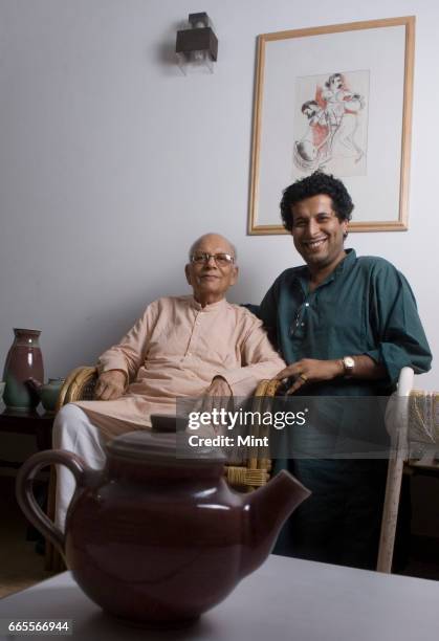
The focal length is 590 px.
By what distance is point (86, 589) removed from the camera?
0.59 m

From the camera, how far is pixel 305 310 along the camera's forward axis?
2.27 metres

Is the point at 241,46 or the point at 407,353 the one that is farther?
the point at 241,46

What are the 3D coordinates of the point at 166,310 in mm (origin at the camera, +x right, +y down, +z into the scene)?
(-227, -42, 2508)

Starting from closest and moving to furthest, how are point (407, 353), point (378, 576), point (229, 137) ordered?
point (378, 576) → point (407, 353) → point (229, 137)

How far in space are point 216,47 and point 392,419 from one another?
7.00 ft

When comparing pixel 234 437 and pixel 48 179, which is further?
pixel 48 179

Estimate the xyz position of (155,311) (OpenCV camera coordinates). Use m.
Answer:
(-0.27, -0.04, 2.53)

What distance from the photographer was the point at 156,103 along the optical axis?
122 inches

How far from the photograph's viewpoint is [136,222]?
3.06 metres

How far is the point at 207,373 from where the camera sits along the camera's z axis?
2264mm

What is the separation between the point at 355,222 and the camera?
2656mm

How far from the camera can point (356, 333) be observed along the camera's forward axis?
2.15 metres

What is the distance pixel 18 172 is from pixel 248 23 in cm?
150

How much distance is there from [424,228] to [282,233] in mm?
632

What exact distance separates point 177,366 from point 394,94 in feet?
5.20

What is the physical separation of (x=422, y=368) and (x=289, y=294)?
24.0 inches

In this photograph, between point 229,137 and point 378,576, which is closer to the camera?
point 378,576

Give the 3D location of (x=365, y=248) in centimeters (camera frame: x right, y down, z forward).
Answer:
(65, -32, 263)

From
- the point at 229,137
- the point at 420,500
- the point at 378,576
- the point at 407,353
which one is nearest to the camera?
the point at 378,576

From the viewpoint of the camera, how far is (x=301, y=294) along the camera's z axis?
2.36 meters

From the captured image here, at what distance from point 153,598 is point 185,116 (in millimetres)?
2801

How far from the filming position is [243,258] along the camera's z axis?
2820 mm
